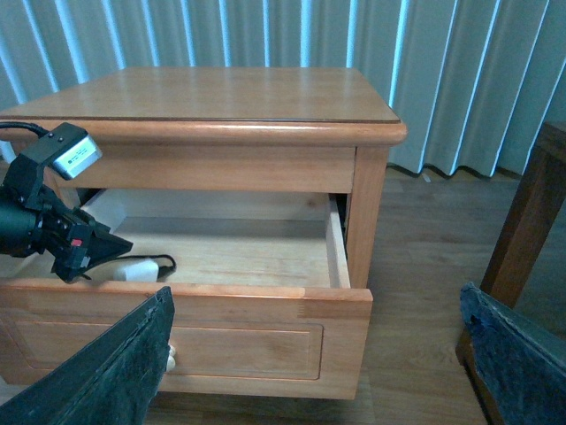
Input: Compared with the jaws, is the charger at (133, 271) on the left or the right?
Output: left
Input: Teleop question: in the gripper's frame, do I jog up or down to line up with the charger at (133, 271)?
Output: down
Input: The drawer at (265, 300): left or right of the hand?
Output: left
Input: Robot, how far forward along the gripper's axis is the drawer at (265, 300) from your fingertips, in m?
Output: 0.140 m
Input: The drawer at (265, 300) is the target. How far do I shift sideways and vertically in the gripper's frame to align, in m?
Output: 0.023 m to the left, 0.135 m down
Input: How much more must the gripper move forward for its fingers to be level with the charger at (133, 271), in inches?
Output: 10.7 in
